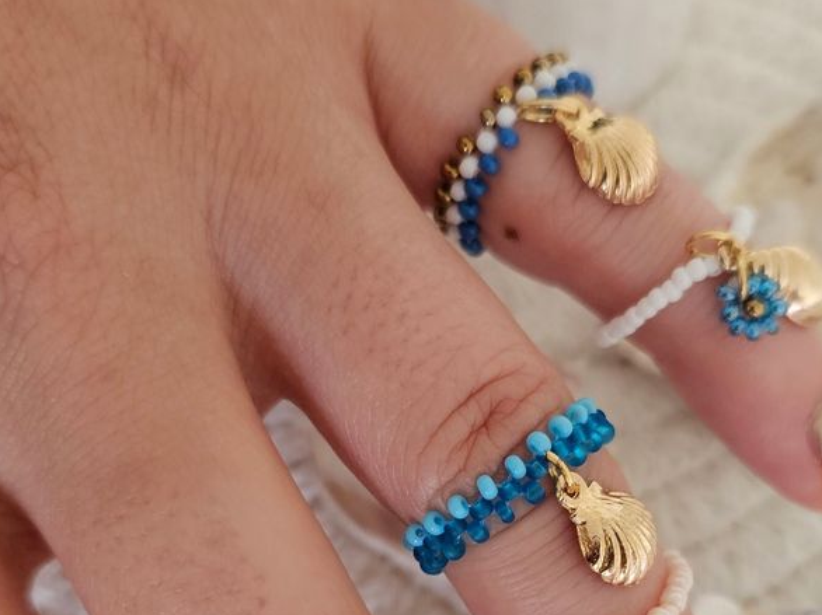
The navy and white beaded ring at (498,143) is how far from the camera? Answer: 16.6 centimetres
